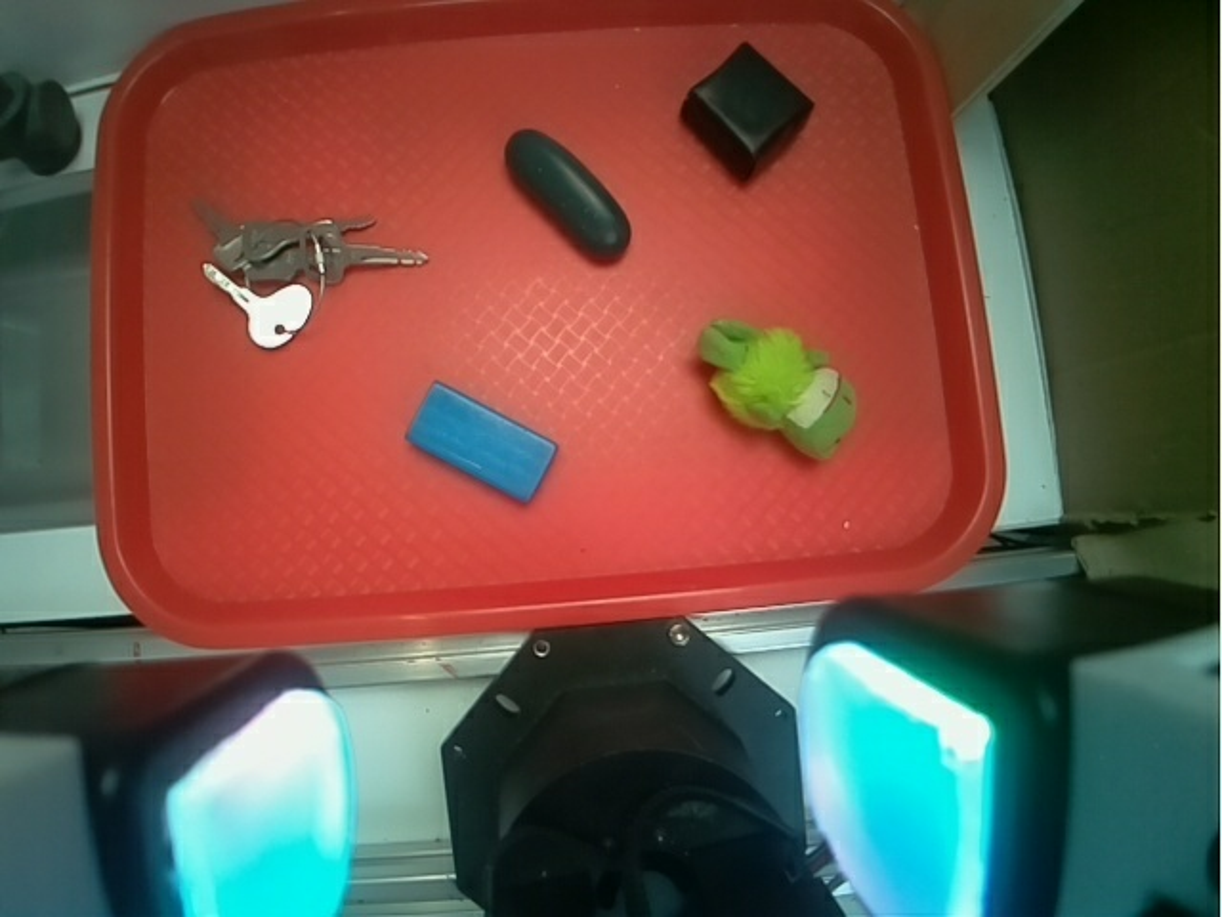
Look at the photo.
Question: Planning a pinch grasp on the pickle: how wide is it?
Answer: 2.8 centimetres

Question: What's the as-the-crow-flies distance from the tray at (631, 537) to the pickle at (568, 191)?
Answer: 16.3 centimetres

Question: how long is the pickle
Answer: 7.6 centimetres

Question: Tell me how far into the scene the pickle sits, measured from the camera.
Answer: 28.9 centimetres

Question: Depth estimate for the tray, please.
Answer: 29.4 centimetres

